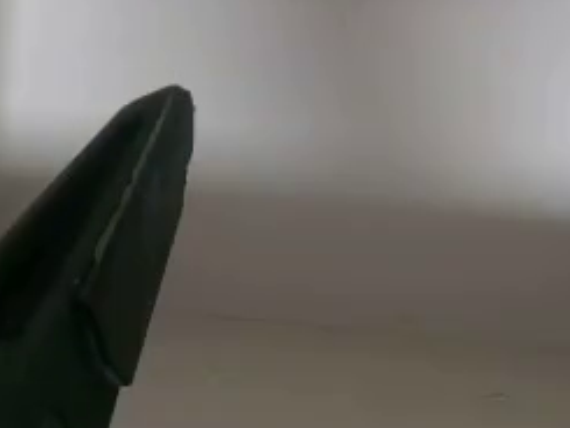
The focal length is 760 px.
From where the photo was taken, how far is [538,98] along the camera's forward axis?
31.3cm

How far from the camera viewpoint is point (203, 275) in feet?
1.154

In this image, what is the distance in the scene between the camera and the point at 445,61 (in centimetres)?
31.8

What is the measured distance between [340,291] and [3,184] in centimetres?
15.1

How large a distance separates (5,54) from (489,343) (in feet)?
0.796

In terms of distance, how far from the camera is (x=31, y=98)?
13.69 inches

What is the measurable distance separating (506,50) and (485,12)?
18 millimetres

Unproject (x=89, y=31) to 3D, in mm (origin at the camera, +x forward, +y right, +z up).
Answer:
(338, -82, 79)

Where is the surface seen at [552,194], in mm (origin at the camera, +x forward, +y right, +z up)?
(320, 117, 8)

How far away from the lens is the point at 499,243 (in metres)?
0.329

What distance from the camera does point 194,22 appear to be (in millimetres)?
333

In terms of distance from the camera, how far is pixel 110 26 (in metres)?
0.337

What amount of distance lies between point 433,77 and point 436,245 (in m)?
0.074

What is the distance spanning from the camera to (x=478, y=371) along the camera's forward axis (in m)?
0.315

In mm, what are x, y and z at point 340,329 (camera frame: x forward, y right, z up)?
(344, 26, -50)

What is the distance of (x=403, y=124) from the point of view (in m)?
0.325
